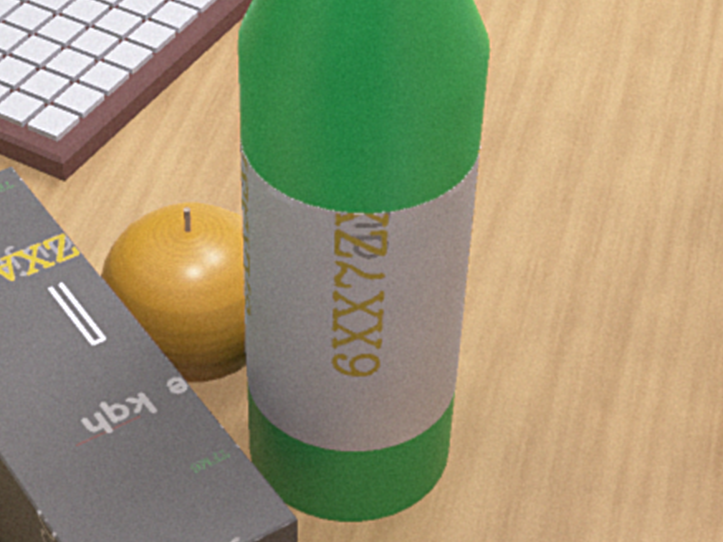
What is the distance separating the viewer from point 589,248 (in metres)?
0.719

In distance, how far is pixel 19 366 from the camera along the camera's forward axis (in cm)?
56.2

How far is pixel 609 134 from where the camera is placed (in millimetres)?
776

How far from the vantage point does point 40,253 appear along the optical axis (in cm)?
60.2

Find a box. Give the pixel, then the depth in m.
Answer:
(80,448), 0.537 m

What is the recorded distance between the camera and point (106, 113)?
29.66 inches

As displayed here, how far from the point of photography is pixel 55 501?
1.709 feet

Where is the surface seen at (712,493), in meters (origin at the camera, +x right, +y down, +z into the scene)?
(0.131, 0.083, 0.622)

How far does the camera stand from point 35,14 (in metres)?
0.801

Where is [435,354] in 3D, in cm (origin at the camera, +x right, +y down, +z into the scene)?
(2.5, 2.8, 56.3)

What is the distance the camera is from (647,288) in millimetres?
702
